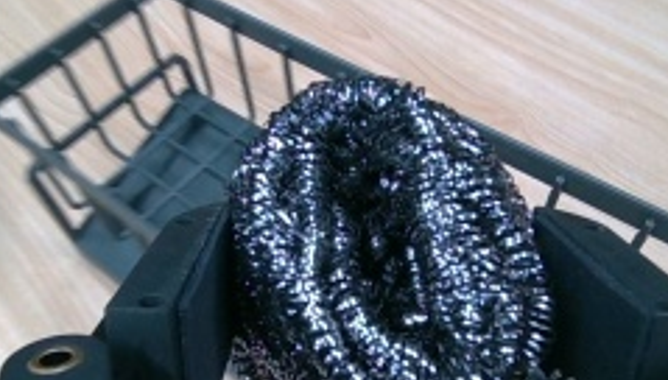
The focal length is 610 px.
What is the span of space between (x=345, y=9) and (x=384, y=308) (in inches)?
13.36

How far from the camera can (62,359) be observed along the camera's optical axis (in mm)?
68

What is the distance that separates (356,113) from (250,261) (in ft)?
0.094

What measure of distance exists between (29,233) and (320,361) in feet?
0.897

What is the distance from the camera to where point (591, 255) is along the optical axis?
8.4cm

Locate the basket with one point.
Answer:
(104, 135)

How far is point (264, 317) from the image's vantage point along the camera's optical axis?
8.6 centimetres

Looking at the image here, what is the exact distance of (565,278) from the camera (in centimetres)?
8.8

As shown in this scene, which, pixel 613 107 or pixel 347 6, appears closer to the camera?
pixel 613 107

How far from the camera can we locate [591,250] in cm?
8.6

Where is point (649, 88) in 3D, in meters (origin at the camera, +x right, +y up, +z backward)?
(0.173, 0.056, -0.337)

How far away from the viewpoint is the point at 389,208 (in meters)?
0.091

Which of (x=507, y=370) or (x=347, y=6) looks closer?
(x=507, y=370)

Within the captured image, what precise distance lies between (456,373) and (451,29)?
33.0 cm

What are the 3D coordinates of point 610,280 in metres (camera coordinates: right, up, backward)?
(0.036, -0.012, -0.078)

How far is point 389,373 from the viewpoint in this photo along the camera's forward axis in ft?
0.251

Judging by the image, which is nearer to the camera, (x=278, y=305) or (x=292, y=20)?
(x=278, y=305)

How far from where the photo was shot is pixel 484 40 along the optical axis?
1.213ft
